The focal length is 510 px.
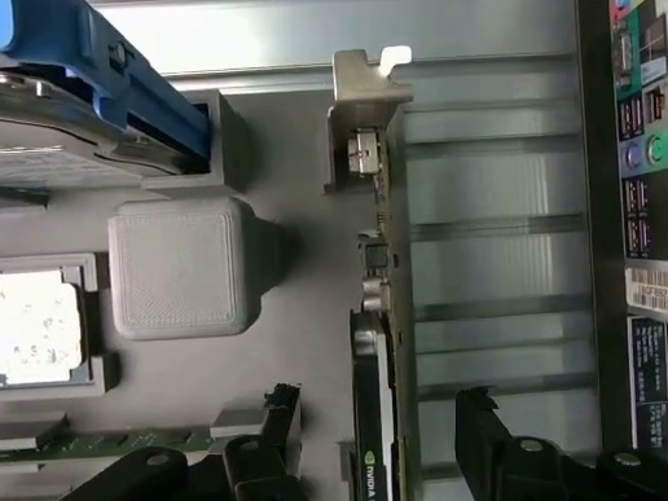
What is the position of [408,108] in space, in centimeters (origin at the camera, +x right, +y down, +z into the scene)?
(3.6, -6.9, 24.5)

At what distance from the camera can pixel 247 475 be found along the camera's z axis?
0.093 m

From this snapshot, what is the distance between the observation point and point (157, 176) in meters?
0.204

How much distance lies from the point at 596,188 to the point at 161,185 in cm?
19.0

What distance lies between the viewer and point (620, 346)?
0.761ft

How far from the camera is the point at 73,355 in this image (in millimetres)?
233

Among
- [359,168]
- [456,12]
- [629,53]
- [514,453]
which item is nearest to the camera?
[514,453]

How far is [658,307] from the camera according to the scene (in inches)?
8.18

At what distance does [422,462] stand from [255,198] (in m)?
0.153

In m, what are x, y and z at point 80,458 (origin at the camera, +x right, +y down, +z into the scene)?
(-0.114, 0.094, 0.231)

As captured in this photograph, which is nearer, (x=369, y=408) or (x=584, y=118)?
(x=369, y=408)

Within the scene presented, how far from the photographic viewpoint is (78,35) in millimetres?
98

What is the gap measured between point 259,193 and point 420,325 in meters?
0.100

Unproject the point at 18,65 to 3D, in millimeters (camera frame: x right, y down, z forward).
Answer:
(-58, -34, 95)

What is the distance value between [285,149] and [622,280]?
16.9 cm

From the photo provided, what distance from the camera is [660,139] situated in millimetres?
200

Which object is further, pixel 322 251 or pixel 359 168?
pixel 322 251

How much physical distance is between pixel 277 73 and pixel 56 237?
0.132 m

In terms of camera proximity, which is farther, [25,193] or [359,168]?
[25,193]

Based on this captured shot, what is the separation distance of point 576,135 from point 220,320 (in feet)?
0.688

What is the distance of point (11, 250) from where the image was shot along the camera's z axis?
0.247 meters

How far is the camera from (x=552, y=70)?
0.795 feet

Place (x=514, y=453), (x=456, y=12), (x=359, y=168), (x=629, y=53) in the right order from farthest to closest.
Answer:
(x=456, y=12)
(x=629, y=53)
(x=359, y=168)
(x=514, y=453)
